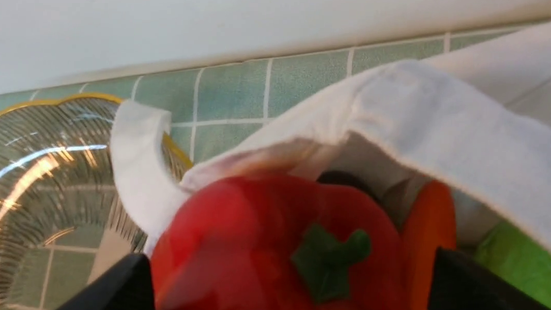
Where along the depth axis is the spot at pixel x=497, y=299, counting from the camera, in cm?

About 8.2 cm from the camera.

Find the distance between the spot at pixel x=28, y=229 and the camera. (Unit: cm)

About 31.7 cm from the camera.

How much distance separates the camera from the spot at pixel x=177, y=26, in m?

Depth: 0.254 m.

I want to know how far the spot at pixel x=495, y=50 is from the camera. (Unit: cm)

It's about 20.4 cm away.

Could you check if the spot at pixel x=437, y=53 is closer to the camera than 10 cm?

no

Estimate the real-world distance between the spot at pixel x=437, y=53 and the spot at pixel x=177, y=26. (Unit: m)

approx 0.136 m

